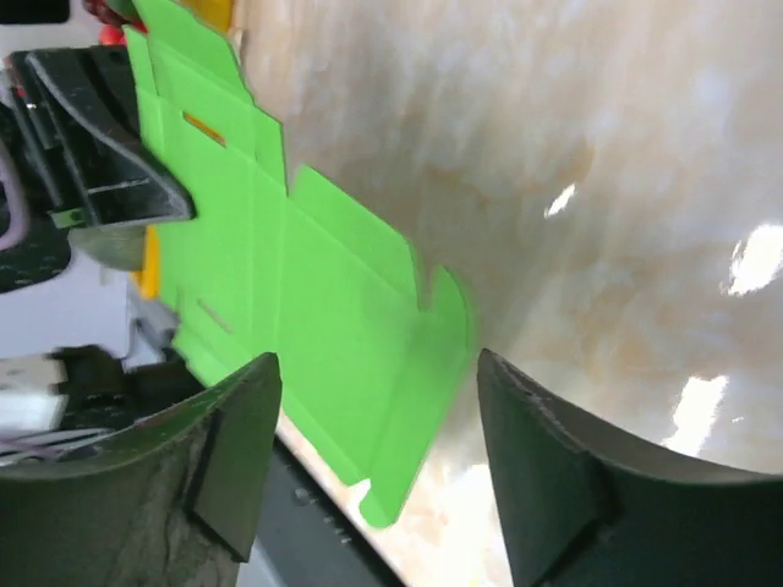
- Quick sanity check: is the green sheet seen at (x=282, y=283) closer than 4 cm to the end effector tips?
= No.
